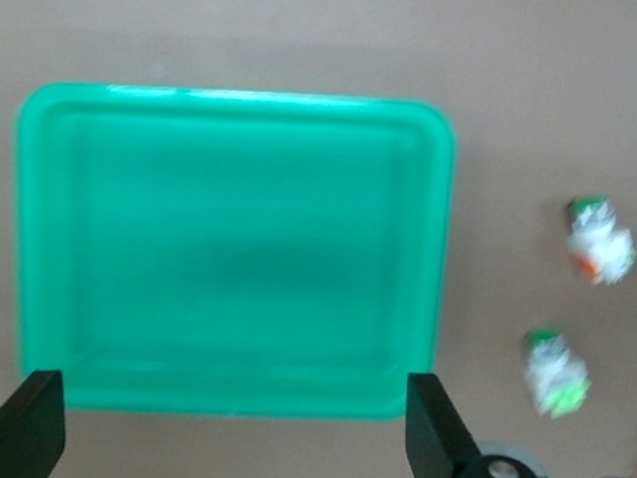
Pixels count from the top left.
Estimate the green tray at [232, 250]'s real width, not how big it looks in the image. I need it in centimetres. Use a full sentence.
From the image, the width of the green tray at [232, 250] is estimated at 33.6 cm.
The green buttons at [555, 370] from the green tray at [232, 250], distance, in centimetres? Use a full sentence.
The green tray at [232, 250] lies at a distance from the green buttons at [555, 370] of about 29.6 cm.
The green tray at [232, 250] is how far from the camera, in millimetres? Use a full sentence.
The distance between the lens and the green tray at [232, 250] is 486 mm.
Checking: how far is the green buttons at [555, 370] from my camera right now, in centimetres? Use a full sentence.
From the viewpoint of this photo, the green buttons at [555, 370] is 49.7 cm away.
